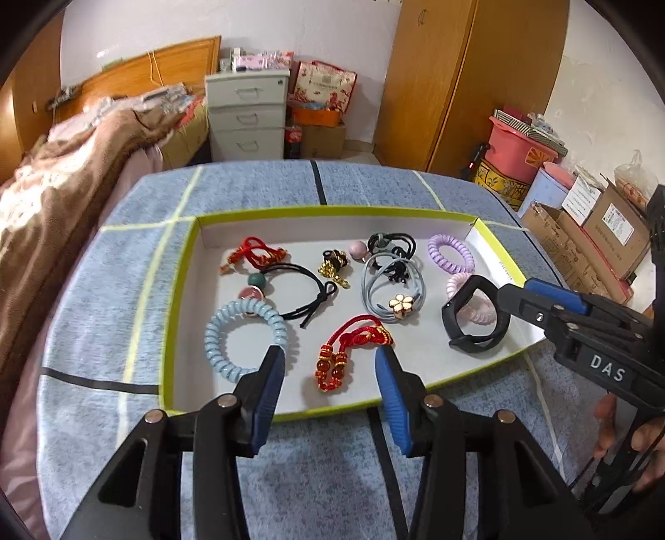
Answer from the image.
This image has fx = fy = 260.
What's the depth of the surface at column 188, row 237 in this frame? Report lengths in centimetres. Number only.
16.2
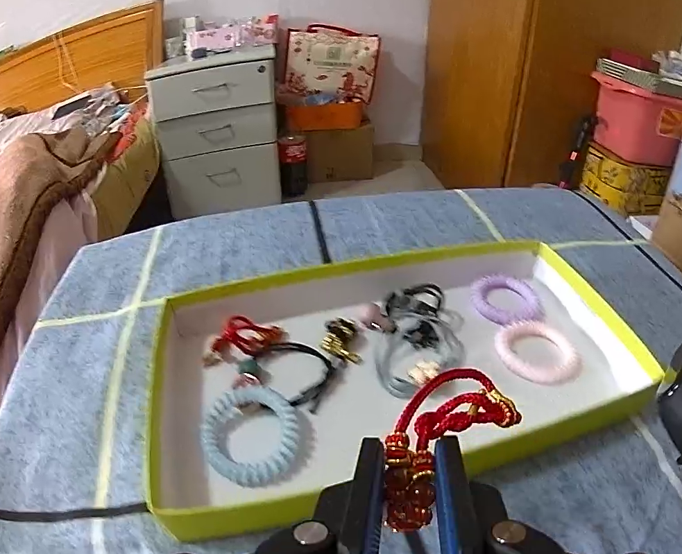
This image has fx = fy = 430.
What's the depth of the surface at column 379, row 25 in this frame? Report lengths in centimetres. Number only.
153.3
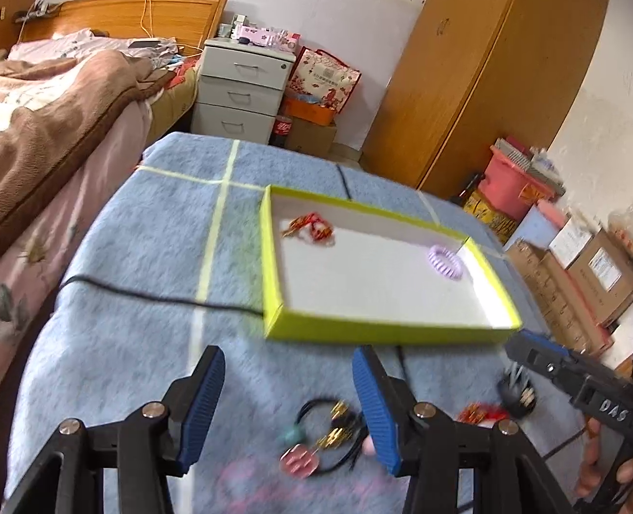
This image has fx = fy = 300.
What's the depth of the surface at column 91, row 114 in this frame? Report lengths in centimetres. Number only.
44.6
